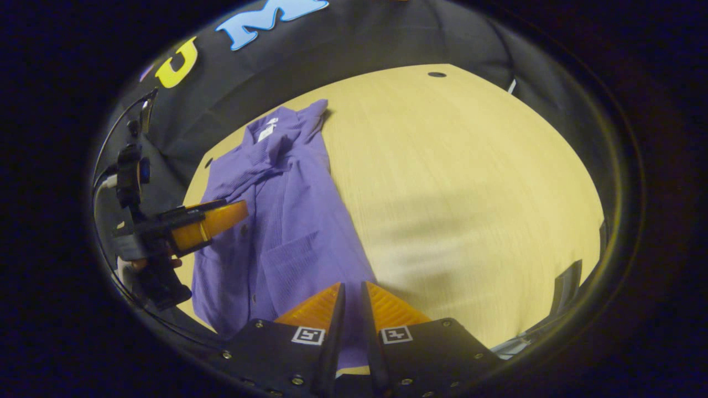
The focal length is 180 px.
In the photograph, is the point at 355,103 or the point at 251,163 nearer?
the point at 251,163

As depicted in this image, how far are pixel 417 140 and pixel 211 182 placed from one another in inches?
17.83

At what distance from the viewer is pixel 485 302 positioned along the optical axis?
11.3 cm

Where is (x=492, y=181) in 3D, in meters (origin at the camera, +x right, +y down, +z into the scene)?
(0.168, -0.031, 0.167)

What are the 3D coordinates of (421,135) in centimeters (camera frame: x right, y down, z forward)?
(10.0, -11.6, 23.4)

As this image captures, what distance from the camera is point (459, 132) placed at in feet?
0.70

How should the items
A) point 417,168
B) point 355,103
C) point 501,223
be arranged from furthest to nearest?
point 355,103, point 417,168, point 501,223

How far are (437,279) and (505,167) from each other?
18.2 cm

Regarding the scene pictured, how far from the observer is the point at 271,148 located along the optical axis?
9.29 inches

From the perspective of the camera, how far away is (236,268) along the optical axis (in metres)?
0.21

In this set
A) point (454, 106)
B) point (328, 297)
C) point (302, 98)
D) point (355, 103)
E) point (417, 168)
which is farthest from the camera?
point (302, 98)

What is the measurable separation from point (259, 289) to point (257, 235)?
94 mm

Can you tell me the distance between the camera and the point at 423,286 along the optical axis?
0.15m

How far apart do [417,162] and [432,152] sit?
31 mm

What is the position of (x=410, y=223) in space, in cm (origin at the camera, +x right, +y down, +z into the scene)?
(5.9, 2.4, 18.1)

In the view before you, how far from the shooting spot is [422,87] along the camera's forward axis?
1.014 feet

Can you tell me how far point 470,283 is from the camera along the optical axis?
0.13 m

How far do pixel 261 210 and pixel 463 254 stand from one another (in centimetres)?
28.3

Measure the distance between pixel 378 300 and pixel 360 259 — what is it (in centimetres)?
6.8

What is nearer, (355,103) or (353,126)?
(353,126)

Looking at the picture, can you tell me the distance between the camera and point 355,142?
0.27 m

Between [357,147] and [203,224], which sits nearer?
[203,224]

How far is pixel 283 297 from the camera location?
15.9 centimetres
